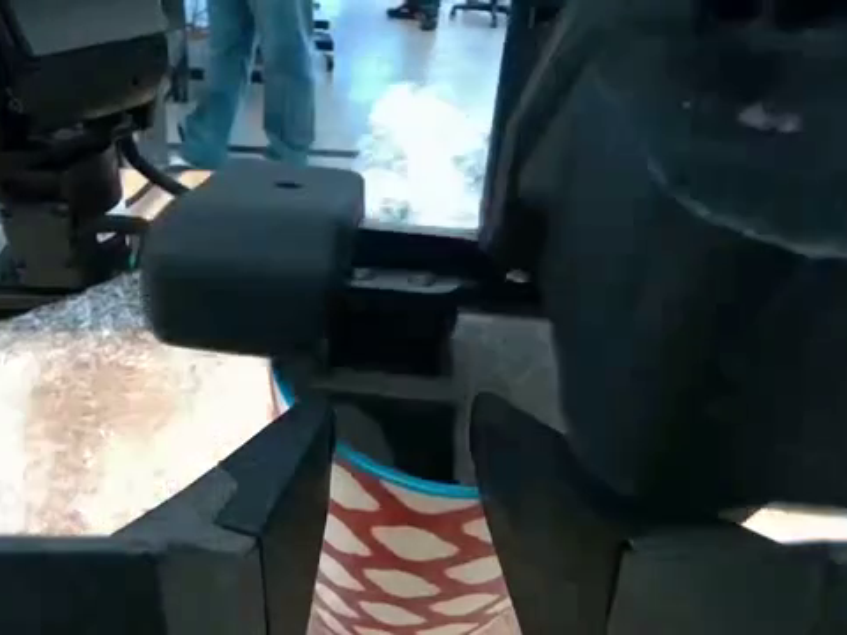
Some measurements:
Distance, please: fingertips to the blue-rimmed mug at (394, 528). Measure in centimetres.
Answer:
2.5
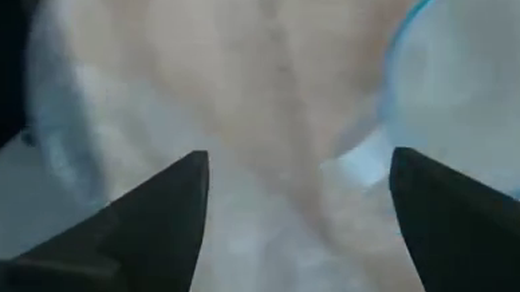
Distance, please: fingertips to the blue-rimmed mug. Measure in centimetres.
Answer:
18.8
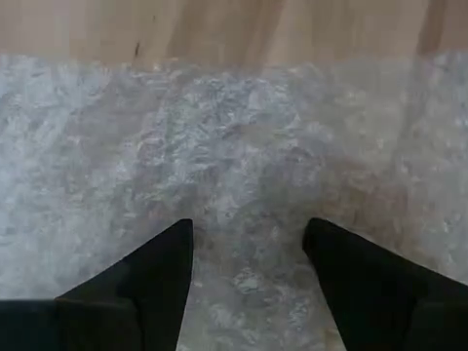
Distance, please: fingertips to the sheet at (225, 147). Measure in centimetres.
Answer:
3.3
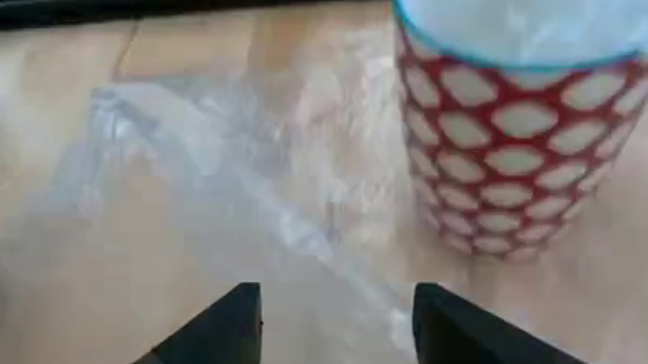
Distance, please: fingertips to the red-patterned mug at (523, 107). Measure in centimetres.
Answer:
9.1
